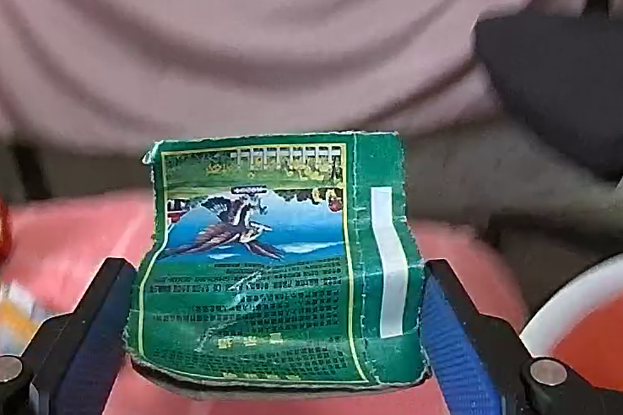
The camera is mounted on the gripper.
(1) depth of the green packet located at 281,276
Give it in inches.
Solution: 4.4 inches
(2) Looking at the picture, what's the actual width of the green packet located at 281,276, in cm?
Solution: 6.4 centimeters
